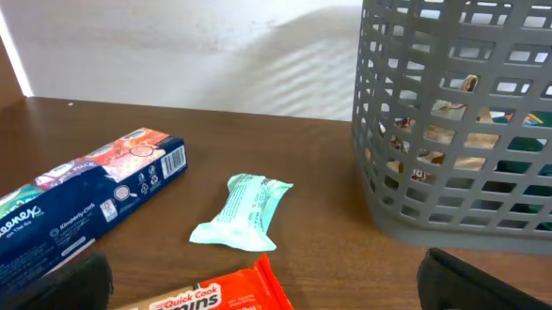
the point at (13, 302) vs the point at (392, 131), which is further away The point at (392, 131).
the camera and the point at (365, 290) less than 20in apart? Yes.
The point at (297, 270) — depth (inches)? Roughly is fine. 12in.
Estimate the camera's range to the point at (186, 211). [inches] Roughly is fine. 14in.
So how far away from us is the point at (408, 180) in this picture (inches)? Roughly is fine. 11in.
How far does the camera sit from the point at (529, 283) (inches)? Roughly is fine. 12in.
